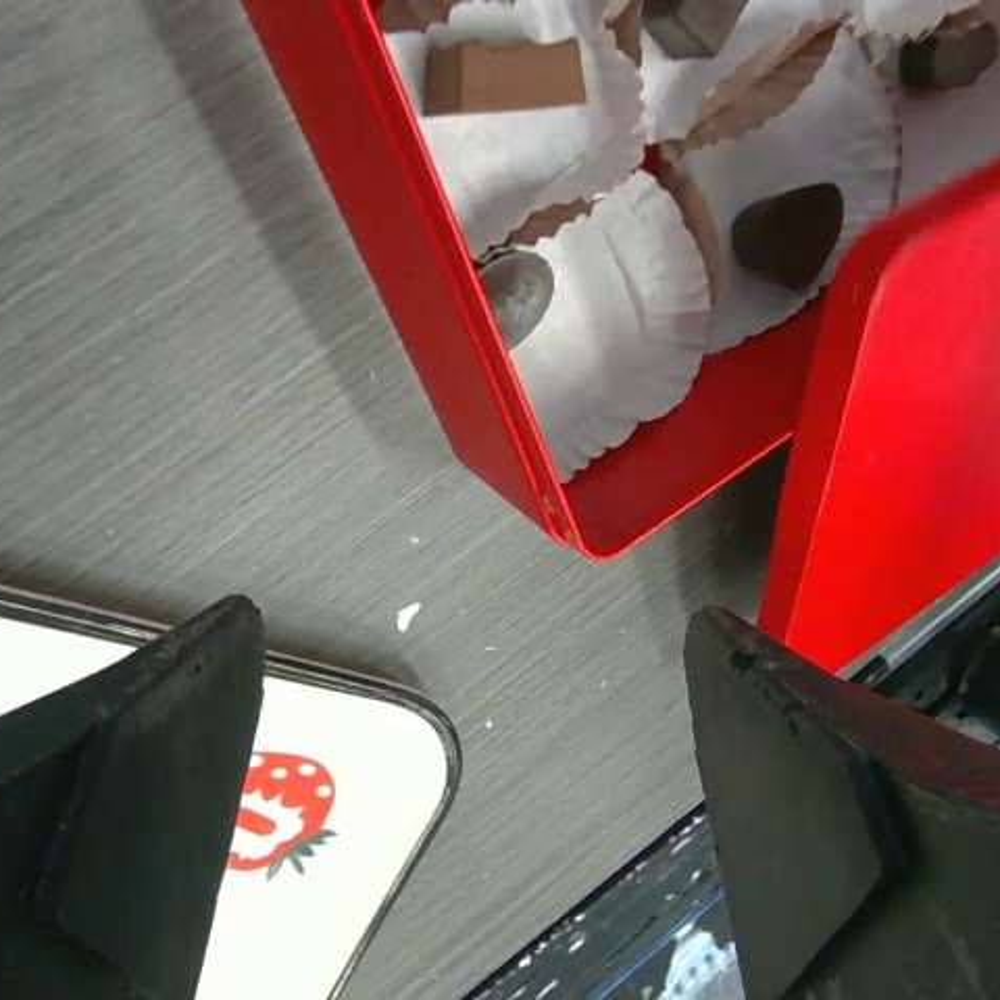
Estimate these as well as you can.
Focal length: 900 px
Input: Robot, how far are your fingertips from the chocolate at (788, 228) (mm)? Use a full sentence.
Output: From the fingertips, the distance to the chocolate at (788, 228) comes to 185 mm.
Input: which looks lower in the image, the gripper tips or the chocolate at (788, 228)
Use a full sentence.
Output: In the image, the gripper tips appear lower than the chocolate at (788, 228).
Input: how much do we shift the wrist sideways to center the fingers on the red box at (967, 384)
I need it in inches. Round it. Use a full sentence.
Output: The left/right displacement of the red box at (967, 384) relative to the tool tip is 6 in right.
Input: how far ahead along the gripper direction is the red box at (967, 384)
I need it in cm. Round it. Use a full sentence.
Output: Measured along the approach axis, the fingertips are short of the red box at (967, 384) by 11 cm.
